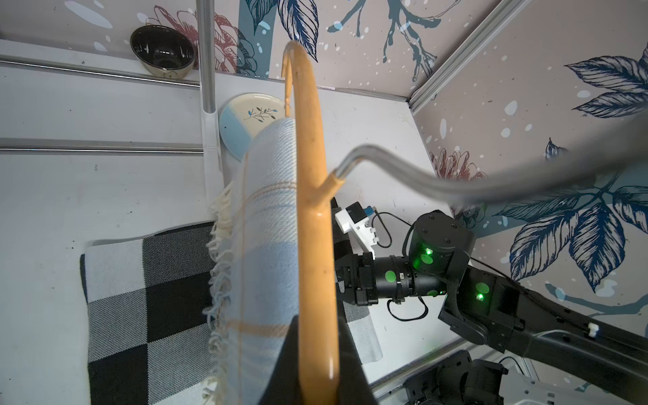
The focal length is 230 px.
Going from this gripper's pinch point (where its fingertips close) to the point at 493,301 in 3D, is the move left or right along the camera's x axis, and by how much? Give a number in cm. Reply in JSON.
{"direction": "right", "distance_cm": 21.2}

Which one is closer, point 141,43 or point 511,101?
point 141,43

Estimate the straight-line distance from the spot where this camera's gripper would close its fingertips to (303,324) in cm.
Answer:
3.8

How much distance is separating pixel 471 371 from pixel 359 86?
789 mm

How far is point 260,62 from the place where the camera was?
2.033ft

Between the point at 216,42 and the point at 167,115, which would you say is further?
the point at 216,42

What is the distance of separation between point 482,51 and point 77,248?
1042 mm

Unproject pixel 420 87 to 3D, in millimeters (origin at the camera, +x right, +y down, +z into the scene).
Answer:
(376, -387, 854)

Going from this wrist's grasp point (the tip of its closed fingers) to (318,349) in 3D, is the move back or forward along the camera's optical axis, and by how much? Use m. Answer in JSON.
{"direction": "back", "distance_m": 0.034}

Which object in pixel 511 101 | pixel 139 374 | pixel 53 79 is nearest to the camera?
pixel 139 374

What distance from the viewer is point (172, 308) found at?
0.363 m

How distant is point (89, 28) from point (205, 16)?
364mm

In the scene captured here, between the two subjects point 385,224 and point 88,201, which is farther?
point 385,224

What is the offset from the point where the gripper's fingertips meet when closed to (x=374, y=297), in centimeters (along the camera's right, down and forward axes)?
(7.5, 7.9, 22.0)

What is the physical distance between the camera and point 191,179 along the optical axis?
17.75 inches

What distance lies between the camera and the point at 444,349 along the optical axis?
0.534 m

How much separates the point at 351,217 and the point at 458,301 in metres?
0.178

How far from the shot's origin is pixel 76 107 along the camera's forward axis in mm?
416

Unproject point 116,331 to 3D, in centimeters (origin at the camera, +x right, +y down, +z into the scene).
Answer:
(-29.6, 18.2, 32.9)

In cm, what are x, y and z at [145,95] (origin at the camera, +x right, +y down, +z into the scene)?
(-36.5, -20.0, 47.5)

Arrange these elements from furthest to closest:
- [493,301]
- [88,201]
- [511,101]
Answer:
[511,101] → [88,201] → [493,301]

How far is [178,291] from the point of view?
374 millimetres

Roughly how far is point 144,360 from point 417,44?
0.962 meters

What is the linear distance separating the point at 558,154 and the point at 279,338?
0.751m

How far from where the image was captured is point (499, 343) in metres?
0.258

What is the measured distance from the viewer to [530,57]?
1.905ft

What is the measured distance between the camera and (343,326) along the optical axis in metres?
0.085
